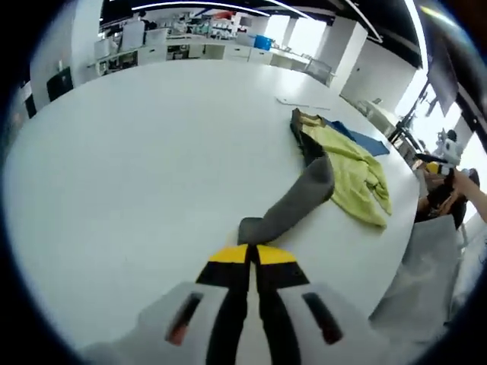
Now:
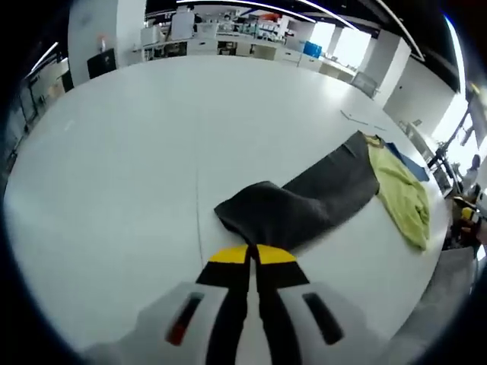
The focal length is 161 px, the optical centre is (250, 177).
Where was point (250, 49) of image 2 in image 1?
[203, 50]
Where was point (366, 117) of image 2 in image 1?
[307, 99]
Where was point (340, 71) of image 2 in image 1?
[293, 60]
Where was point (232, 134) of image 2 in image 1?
[147, 141]
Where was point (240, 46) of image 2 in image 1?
[192, 47]
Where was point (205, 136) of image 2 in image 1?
[125, 147]
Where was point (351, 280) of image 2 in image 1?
hidden
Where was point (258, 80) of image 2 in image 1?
[187, 82]
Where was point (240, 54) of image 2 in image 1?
[192, 56]
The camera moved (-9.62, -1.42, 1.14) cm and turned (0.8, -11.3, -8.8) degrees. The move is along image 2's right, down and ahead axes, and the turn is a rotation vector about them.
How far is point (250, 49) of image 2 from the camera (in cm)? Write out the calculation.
Match in image 1: (203, 50)
Lens distortion: too large to triangulate
Depth by eye ≈ 351.7 cm
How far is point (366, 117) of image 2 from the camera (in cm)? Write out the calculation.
Match in image 1: (307, 99)
Lens distortion: too large to triangulate
Depth by eye ≈ 51.3 cm
